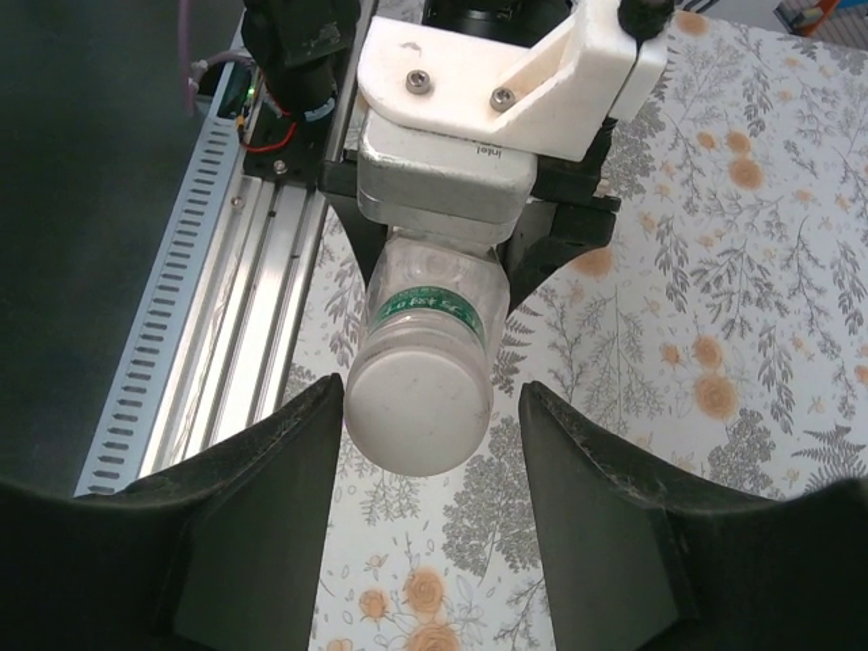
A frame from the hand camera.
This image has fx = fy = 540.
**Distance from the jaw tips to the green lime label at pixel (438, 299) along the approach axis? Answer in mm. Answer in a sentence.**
Projected onto the approach axis, the distance from the fingertips to the green lime label at pixel (438, 299) comes to 43 mm.

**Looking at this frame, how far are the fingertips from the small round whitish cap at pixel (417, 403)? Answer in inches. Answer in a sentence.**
Measured from the fingertips, the small round whitish cap at pixel (417, 403) is 0.4 in away.

